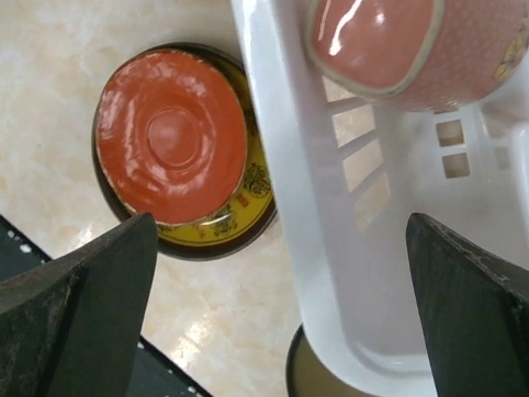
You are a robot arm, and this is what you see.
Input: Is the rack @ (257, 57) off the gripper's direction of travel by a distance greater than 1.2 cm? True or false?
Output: True
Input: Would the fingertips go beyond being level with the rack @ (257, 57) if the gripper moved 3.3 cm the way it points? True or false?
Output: False
